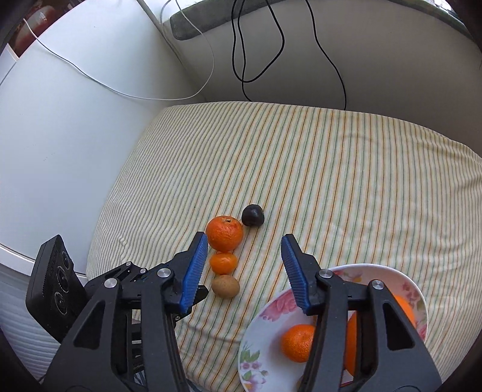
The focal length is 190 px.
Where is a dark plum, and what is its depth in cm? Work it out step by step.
Position in the image: (253, 215)
Endpoints: (241, 215), (264, 215)
Apparent size = 264 − 241 = 23 px
Physical size ≈ 2.4 cm
Distance = focal length × physical size / apparent size = 190 × 2.4 / 23 = 19.8 cm
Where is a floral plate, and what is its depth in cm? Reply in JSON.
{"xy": [265, 340], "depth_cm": 12.5}
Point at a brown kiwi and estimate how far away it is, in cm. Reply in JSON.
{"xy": [225, 286], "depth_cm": 16.3}
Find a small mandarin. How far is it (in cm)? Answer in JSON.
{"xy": [223, 262], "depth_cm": 17.8}
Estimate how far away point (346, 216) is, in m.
0.172
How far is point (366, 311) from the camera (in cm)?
5.4
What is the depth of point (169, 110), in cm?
38.6
